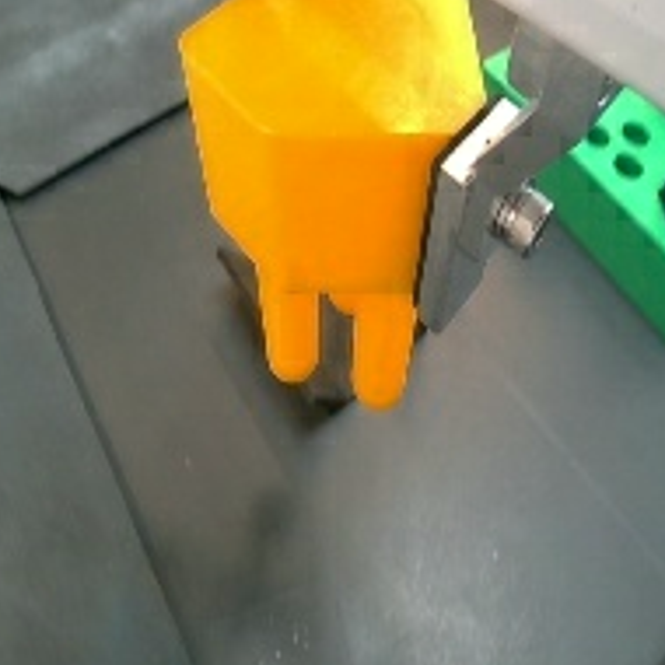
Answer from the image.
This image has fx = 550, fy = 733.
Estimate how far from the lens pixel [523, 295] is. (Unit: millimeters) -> Around 427 mm.
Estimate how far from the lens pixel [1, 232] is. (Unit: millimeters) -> Around 434 mm.
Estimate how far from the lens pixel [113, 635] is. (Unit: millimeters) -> Around 286 mm.
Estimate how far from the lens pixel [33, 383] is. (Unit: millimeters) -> Around 358 mm.
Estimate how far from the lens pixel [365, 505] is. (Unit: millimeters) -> Around 356 mm.
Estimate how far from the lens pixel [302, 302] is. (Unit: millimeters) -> Around 170 mm.
